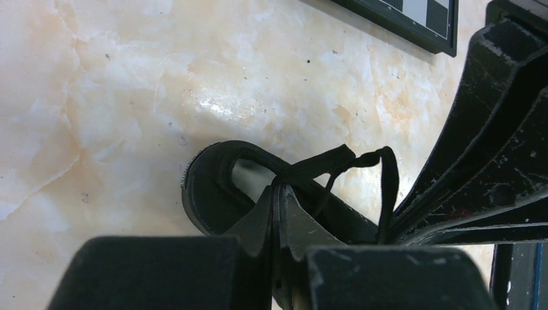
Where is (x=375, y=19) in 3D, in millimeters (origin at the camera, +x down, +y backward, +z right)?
(-132, -269, 94)

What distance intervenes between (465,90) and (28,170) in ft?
0.709

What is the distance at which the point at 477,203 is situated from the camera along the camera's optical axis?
10.8cm

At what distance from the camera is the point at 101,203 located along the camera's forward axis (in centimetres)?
16.6

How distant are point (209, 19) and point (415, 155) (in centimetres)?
24.1

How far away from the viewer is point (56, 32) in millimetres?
161

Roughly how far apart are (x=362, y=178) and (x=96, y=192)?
20.9 cm

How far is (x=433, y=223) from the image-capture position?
127 mm

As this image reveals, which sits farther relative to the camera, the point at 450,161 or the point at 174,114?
the point at 174,114

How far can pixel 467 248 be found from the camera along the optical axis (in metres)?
0.331

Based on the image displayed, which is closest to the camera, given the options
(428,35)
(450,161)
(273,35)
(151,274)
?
(151,274)

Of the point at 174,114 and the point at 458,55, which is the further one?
the point at 458,55

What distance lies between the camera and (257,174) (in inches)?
8.37

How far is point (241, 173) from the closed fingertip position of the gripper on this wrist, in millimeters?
64

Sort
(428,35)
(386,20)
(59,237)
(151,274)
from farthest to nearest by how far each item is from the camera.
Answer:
(428,35) > (386,20) > (59,237) > (151,274)

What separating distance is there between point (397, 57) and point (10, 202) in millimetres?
332

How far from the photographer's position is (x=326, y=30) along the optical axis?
25.3cm

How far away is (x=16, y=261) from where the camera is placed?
0.147 metres

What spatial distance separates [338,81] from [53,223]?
23.3 cm

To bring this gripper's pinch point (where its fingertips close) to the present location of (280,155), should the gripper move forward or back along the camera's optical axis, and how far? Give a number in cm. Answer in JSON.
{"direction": "forward", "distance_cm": 7.4}

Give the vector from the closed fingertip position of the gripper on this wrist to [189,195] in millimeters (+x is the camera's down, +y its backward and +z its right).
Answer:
(4, -12, -51)

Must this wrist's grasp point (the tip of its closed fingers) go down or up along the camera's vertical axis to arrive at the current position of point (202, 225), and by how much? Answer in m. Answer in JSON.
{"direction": "down", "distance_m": 0.021}

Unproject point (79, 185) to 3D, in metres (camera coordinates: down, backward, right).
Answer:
(0.018, -0.162, -0.117)

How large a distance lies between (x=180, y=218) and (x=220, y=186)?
0.042m

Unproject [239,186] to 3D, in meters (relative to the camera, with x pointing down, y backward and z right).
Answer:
(0.023, -0.205, -0.029)

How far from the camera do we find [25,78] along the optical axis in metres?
0.154

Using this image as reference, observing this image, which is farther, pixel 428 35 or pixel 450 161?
pixel 428 35
